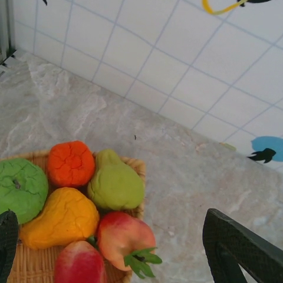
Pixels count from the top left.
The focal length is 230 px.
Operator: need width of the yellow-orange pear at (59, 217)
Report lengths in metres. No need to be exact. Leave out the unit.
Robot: 0.05
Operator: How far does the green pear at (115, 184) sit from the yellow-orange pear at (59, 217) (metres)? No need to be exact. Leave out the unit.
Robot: 0.07
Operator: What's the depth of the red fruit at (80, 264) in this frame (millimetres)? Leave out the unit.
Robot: 205
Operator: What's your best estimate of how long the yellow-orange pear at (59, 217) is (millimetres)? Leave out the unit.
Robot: 72
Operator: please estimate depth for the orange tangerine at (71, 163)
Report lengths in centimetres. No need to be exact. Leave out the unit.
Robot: 28
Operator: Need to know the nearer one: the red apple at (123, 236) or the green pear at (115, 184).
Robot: red apple
